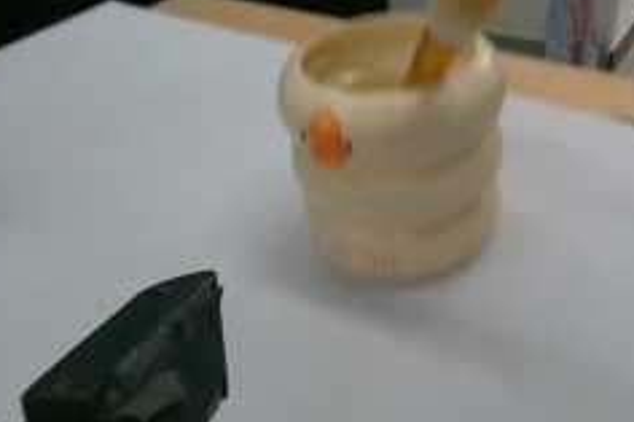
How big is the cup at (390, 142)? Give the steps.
True size ≈ 12.9 cm
Edges: (390, 14), (390, 278)
Apparent size = 278 - 14 = 264 px
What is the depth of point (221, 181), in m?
0.366
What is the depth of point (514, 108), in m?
0.398
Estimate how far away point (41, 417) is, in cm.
6.3
